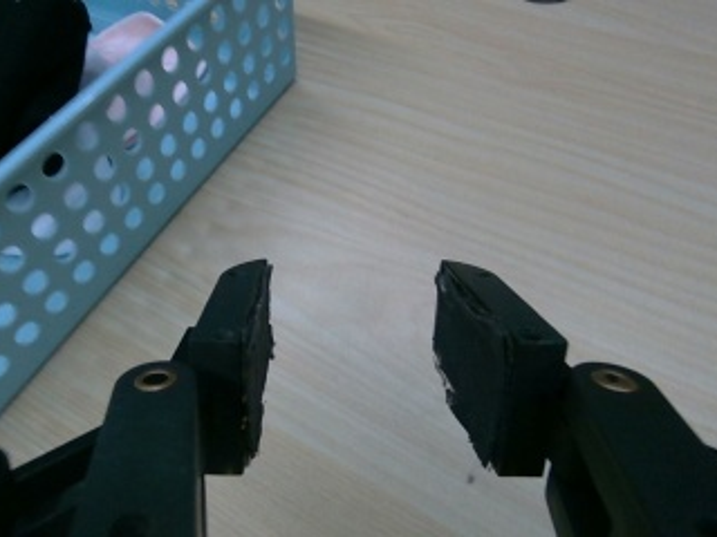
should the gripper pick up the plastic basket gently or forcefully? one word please gently
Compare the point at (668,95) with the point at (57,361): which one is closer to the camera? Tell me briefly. The point at (57,361) sits closer.
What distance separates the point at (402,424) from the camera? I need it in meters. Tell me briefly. Looks like 0.177 m.
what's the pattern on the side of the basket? rows of round holes
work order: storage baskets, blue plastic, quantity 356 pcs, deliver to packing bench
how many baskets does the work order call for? 356 pcs
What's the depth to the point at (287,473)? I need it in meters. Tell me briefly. Its depth is about 0.167 m.
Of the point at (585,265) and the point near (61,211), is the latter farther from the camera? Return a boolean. false
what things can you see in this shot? a blue basket with a black item and a pale pink item in it, on a light wood-look surface, plus two dark gripper fingers.
